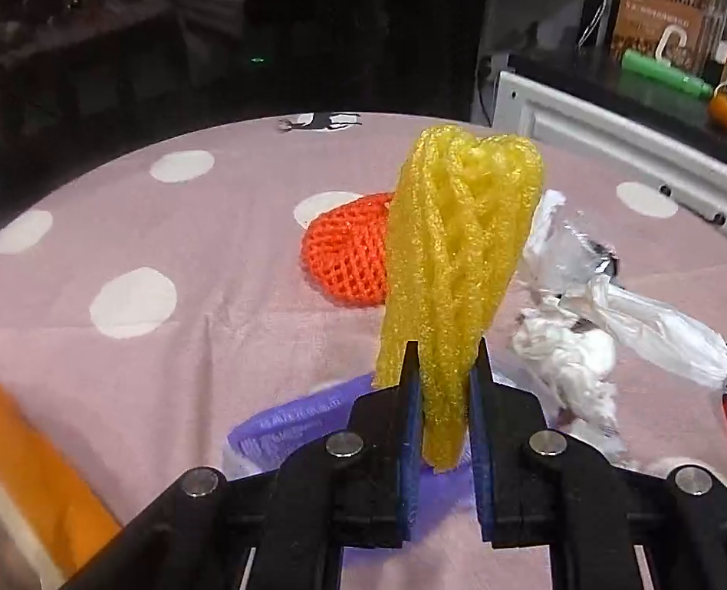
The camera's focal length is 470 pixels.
Prompt: How far does the camera sit from pixel (590, 138)? Reply in plain English.
Response: About 25.1 inches.

Prompt: Let me check the distance from pixel (328, 285) to pixel (667, 490). Reply in plain English.
Response: They're about 10.3 inches apart.

Prompt: Pixel (382, 219) and pixel (129, 348): distance? Reply in plain English.
Response: My estimate is 7.5 inches.

